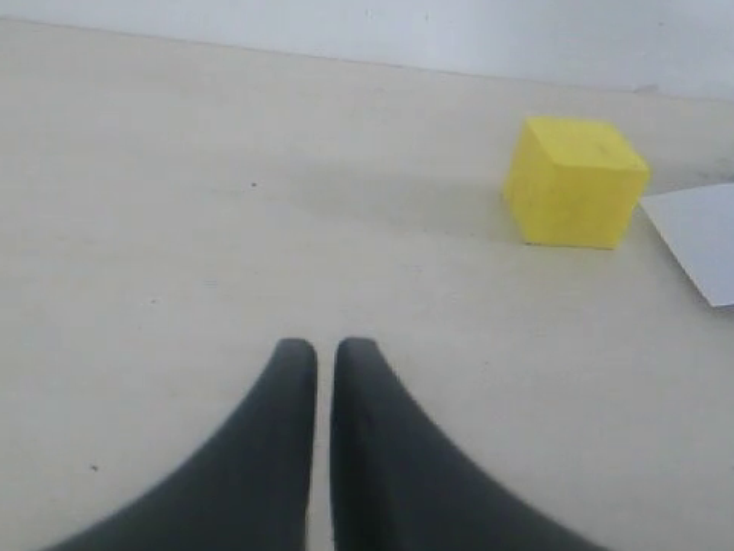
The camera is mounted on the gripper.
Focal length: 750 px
Query: Which lies at the greater depth: the spot at (157, 292) or the spot at (533, 130)? Format: JSON
Result: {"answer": "spot at (533, 130)"}
Query: Who is nearer to the camera, the spot at (87, 492) or the spot at (296, 77)? Format: JSON
Result: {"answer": "spot at (87, 492)"}
Query: Could you estimate how far the spot at (574, 428) is from the camera? Answer in cm. A rough figure will do. Format: JSON
Result: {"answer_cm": 36}
Query: Could you check if the spot at (408, 457) is closer to the camera than 17 centimetres? Format: JSON
Result: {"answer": true}
Query: Find the distance between the spot at (296, 77) and the spot at (87, 492). Answer in cm. A rough figure will do. Format: JSON
Result: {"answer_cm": 43}
Query: Estimate depth: the spot at (180, 87). Answer in cm. A rough figure will do. Format: JSON
Result: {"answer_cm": 58}
